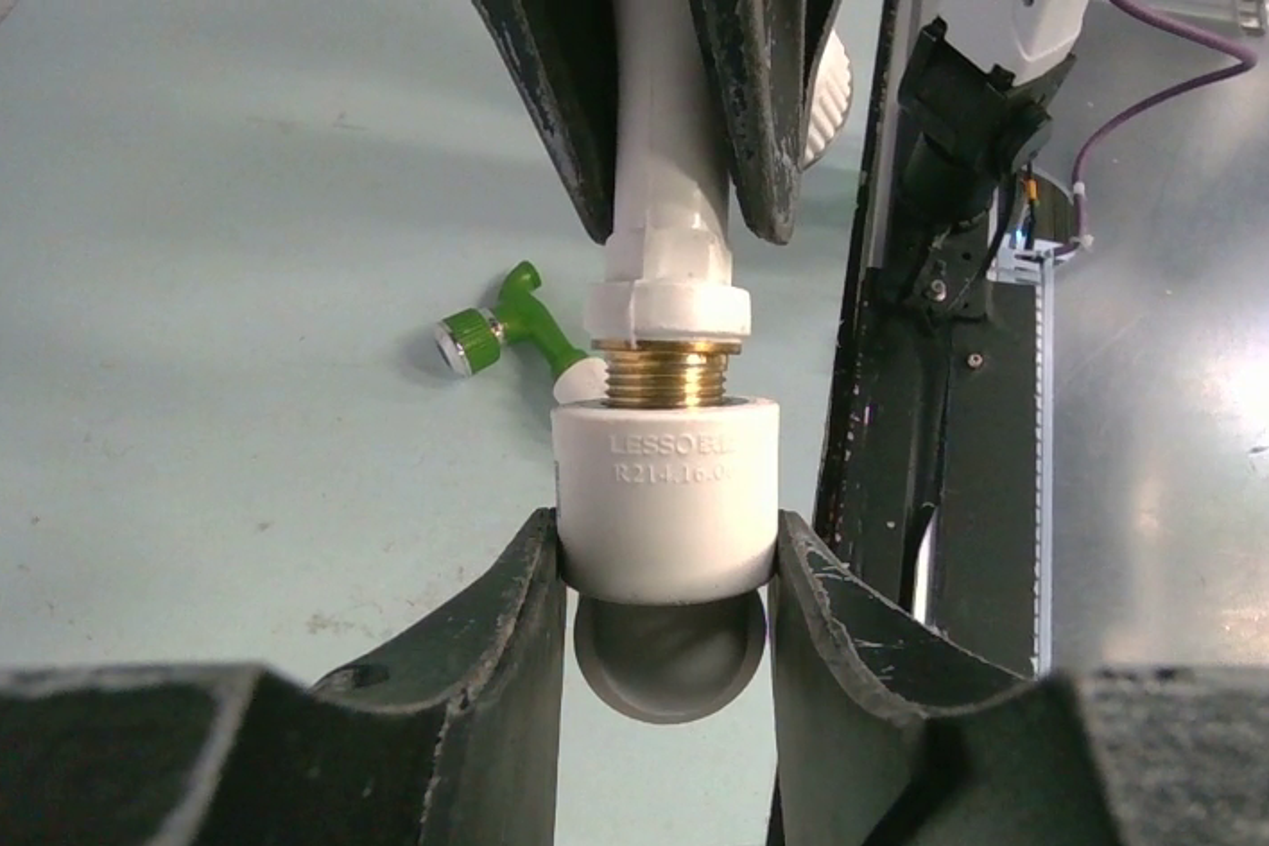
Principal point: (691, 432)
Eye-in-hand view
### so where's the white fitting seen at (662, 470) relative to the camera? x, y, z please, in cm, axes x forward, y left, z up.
(11.3, 0.4, -0.6)

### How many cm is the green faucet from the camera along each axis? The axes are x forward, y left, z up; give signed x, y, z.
(49.1, 11.6, 6.9)

